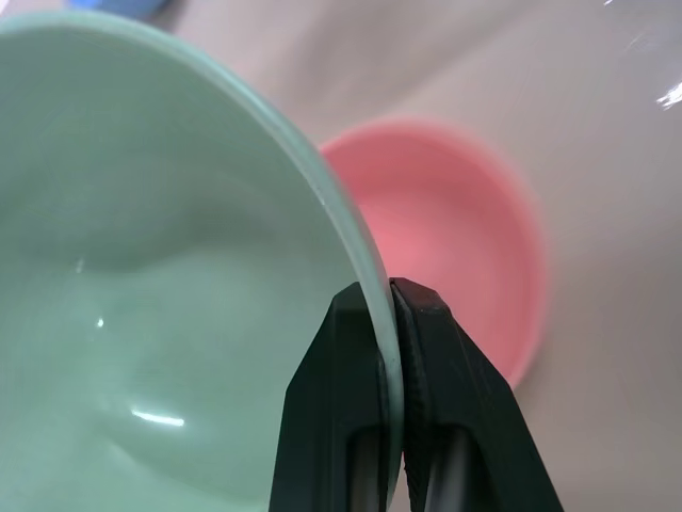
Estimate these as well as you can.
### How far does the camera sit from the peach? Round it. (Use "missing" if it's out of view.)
missing

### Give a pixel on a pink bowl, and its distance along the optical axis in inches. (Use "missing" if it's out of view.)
(448, 225), 9 inches

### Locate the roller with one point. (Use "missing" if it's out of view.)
missing

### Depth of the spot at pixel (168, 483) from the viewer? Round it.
Roughly 5 inches from the viewpoint.

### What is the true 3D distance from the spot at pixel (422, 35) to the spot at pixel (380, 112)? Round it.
It's about 2 inches.

